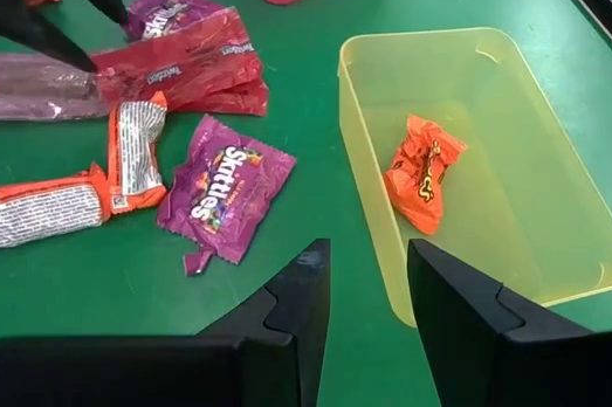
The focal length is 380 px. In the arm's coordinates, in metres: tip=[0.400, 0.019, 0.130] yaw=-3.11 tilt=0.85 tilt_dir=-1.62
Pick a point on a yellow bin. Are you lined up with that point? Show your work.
Yellow bin: pixel (483, 161)
Going straight down, the gripper lands at: (341, 329)
Error right in the image ≈ 0.109 m
Error up in the image ≈ 0.125 m
Image right, in the arm's axes = (cos(yaw), sin(yaw)) = (cos(-3.11), sin(-3.11)) = (-1.000, -0.032)
Image up, in the arm's axes = (-sin(yaw), cos(yaw)) = (0.032, -1.000)
Move = error right × image right + error up × image up = 0.109 × (-1.000, -0.032) + 0.125 × (0.032, -1.000) = (-0.105, -0.128) m
Goal = tip + move = (0.400, 0.019) + (-0.105, -0.128) = (0.295, -0.109) m
Distance to move = √((-0.105)² + (-0.128)²) = 0.166 m
Lined up (within 0.02 m)? 0.166 ≥ 0.02, so no
